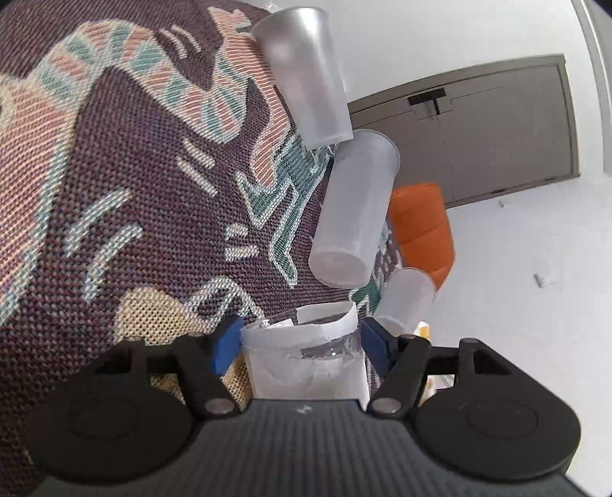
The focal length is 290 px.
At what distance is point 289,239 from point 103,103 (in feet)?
0.543

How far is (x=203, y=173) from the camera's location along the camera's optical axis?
15.3 centimetres

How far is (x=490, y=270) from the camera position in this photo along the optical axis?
3.922 feet

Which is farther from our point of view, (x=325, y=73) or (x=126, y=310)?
(x=325, y=73)

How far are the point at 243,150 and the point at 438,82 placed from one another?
63.48 inches

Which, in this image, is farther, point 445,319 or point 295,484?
point 445,319

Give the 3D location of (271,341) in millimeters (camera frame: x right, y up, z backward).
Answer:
(-15, -39, -123)

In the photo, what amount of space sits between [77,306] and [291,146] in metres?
0.228

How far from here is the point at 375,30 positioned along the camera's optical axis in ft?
3.861

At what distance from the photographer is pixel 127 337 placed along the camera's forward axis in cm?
9.6

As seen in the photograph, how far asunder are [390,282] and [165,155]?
34.6 centimetres

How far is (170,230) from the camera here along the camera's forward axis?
0.416 feet

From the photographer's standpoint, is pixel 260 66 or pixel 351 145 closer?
pixel 260 66

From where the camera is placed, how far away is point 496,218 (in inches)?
56.28

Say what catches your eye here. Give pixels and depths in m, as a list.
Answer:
- torn white label (306, 356): 0.123 m

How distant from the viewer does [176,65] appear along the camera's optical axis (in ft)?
0.467

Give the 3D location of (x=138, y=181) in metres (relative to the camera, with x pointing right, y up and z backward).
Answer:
(-0.076, 0.034, -0.113)

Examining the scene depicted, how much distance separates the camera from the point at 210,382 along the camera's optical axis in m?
0.069
